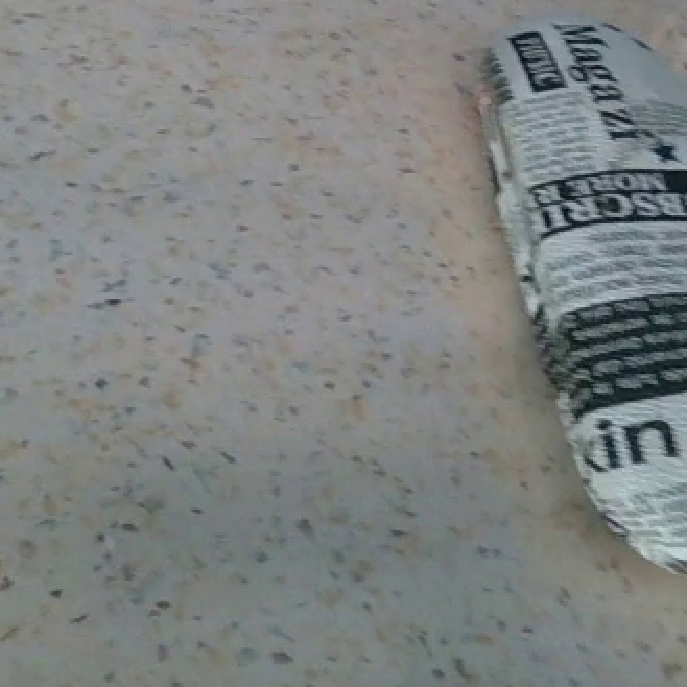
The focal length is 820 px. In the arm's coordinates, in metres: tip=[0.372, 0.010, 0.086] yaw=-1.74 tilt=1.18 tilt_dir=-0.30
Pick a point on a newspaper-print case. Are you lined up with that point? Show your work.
Newspaper-print case: at (654, 287)
Going straight down, the gripper lands at: (275, 676)
Gap right in the picture ~ 0.072 m
Gap up in the picture ~ 0.075 m
Picture right, in the arm's axes = (cos(yaw), sin(yaw)) = (cos(-1.74), sin(-1.74)) = (-0.168, -0.986)
Picture up, in the arm's axes = (-sin(yaw), cos(yaw)) = (0.986, -0.168)
Move = gap right * picture right + gap up * picture up = 0.072 * (-0.168, -0.986) + 0.075 * (0.986, -0.168) = (0.062, -0.084) m
Goal = tip + move = (0.372, 0.010) + (0.062, -0.084) = (0.434, -0.074) m
Length of the move = sqrt(0.062**2 + (-0.084)**2) = 0.104 m
Lined up (within 0.02 m)? 0.104 >= 0.02, so no
